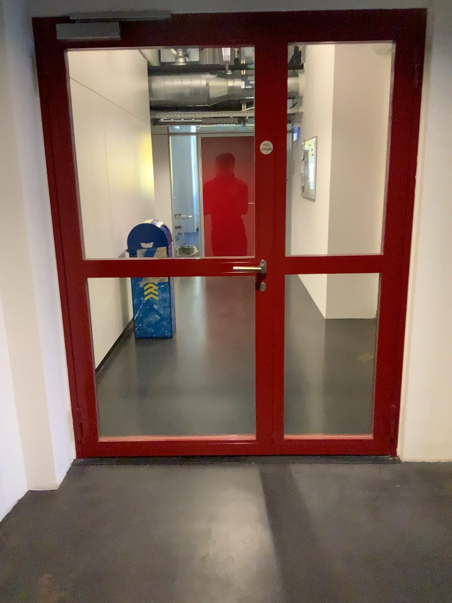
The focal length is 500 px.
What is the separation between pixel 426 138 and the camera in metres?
2.29

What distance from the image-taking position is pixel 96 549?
207cm

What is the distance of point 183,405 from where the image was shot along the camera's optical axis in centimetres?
339

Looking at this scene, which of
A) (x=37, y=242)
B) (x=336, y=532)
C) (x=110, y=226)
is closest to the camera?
(x=336, y=532)

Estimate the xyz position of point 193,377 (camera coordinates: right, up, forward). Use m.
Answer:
(-0.26, -0.59, 3.86)

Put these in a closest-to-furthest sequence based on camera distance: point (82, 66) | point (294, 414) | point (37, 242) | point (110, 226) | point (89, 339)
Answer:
1. point (37, 242)
2. point (89, 339)
3. point (294, 414)
4. point (82, 66)
5. point (110, 226)

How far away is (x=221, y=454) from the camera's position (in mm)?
2707

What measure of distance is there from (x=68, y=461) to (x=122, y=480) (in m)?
0.33

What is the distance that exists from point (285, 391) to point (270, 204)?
1.64m

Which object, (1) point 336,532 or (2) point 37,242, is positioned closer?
(1) point 336,532

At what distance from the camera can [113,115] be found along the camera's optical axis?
4289mm

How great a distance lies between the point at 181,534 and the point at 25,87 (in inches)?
80.5

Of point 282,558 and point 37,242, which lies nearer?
point 282,558

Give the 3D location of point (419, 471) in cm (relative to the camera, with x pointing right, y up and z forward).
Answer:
(98, -87, 256)

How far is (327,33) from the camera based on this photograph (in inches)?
86.3

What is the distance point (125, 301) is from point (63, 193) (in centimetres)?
244

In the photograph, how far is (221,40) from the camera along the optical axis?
2.22 metres

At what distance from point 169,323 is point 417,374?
2.69m

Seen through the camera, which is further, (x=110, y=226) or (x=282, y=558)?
(x=110, y=226)

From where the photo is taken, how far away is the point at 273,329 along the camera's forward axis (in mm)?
2547

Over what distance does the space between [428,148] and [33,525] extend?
2.45 metres

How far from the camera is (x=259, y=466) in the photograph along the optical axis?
8.65 ft

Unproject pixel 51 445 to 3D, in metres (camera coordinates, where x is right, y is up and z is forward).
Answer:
(-0.85, -0.71, 2.44)
